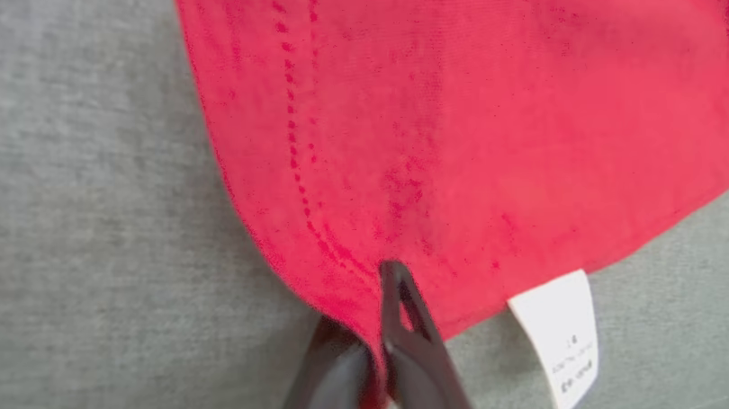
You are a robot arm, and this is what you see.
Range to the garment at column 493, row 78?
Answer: 5 in
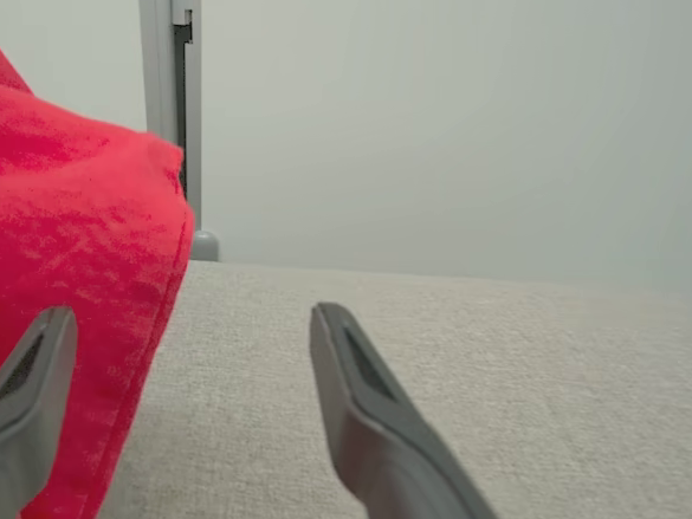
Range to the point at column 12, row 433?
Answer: 3 in
